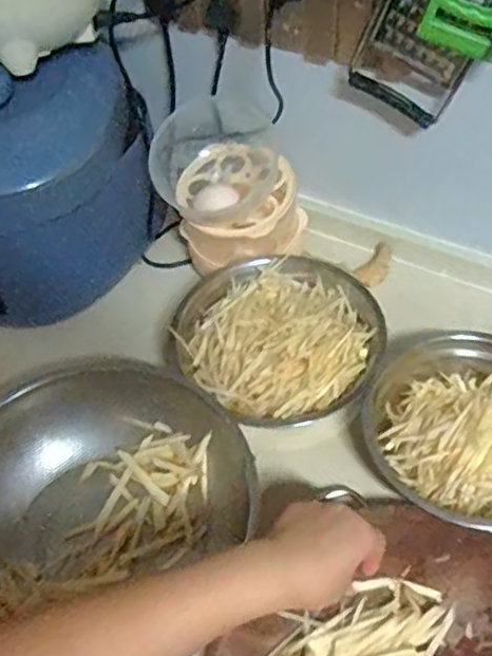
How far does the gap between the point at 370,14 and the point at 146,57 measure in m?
0.308

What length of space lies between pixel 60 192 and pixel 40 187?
0.025 metres

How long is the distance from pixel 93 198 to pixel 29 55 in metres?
0.159

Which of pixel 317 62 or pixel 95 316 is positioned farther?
pixel 95 316

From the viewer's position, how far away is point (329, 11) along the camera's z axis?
66.0cm

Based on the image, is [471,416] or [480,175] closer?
[471,416]

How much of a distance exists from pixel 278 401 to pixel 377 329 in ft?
0.450

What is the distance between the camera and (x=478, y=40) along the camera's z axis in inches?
23.01

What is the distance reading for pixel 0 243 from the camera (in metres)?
0.720

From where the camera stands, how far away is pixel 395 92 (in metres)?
0.702

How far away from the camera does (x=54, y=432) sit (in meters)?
0.693

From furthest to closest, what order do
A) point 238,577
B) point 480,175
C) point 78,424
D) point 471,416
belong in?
1. point 480,175
2. point 78,424
3. point 471,416
4. point 238,577

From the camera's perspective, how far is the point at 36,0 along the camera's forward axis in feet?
2.195

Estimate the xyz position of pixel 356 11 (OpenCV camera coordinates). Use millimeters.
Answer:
(110, -315, 654)

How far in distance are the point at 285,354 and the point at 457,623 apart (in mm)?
287

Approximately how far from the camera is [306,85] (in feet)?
2.429

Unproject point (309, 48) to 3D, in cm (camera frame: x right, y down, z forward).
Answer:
(6.8, -29.9, 70.3)

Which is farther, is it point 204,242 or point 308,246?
point 308,246

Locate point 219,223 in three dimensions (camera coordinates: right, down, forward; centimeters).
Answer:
(-3.0, -11.9, 75.2)

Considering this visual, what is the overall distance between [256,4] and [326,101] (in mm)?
130

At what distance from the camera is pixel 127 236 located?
0.814 metres

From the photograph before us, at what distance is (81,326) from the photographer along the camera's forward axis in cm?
84.5

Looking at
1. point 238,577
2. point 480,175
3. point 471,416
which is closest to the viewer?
point 238,577
